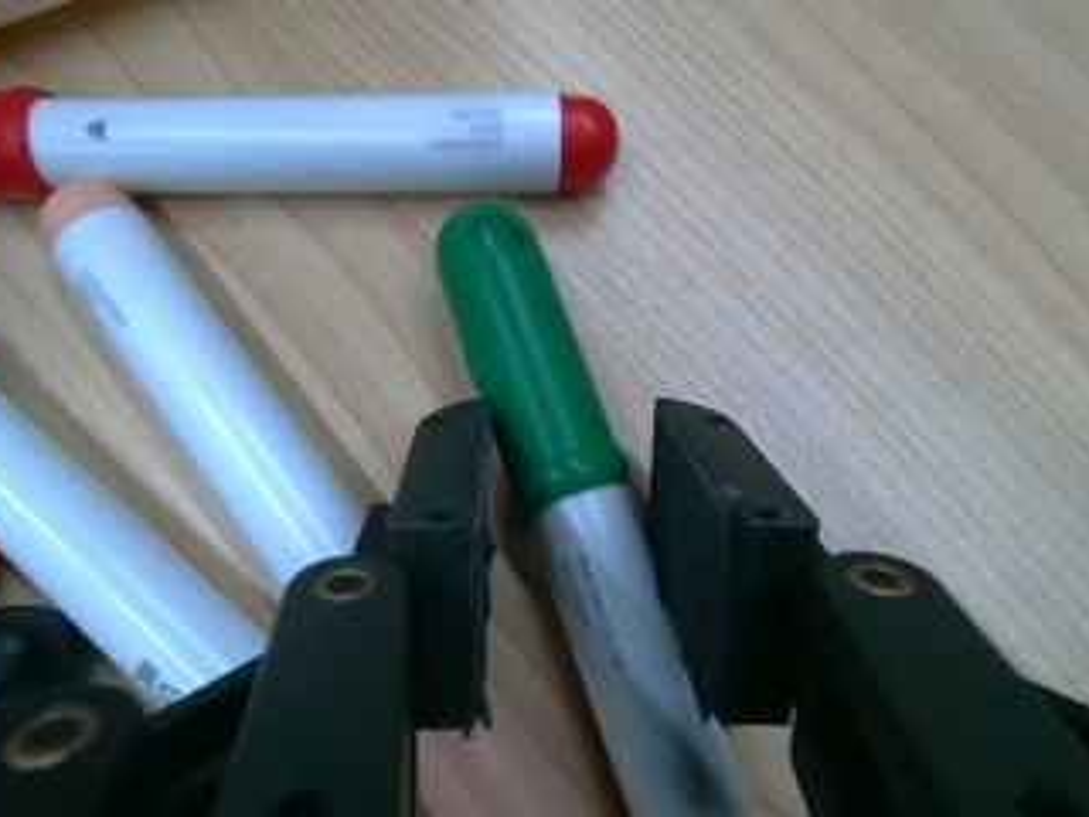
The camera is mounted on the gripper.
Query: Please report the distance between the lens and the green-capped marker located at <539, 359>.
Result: Around 9.0 cm
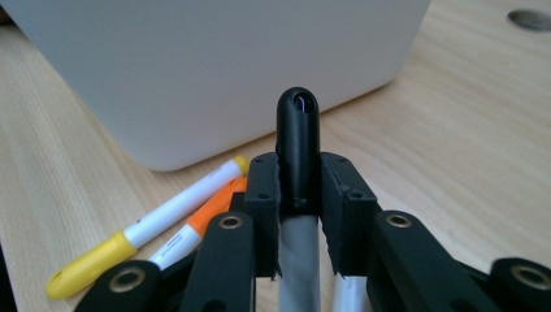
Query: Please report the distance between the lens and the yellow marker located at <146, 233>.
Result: Around 17.0 cm
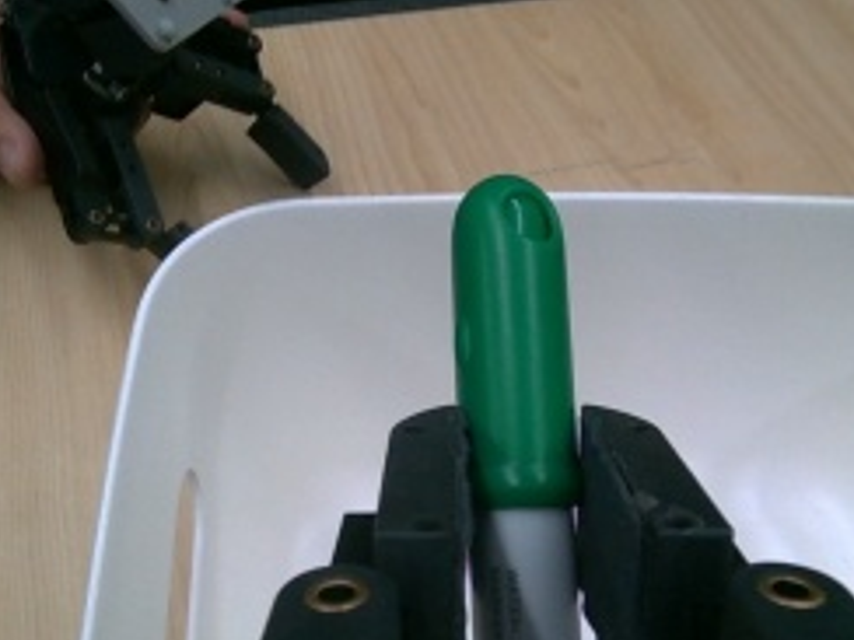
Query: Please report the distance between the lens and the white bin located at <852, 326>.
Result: Around 23.9 cm
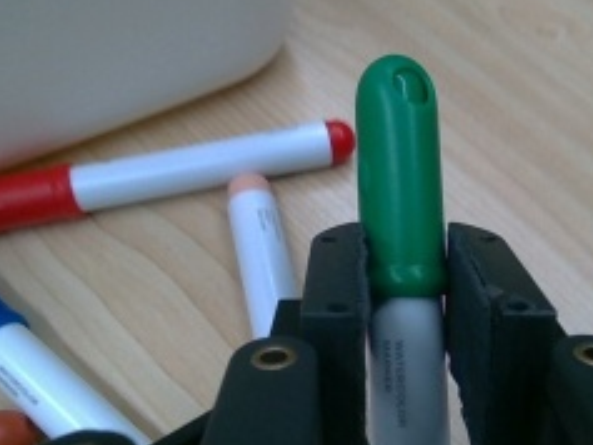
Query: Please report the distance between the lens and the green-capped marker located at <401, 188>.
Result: Around 10.0 cm
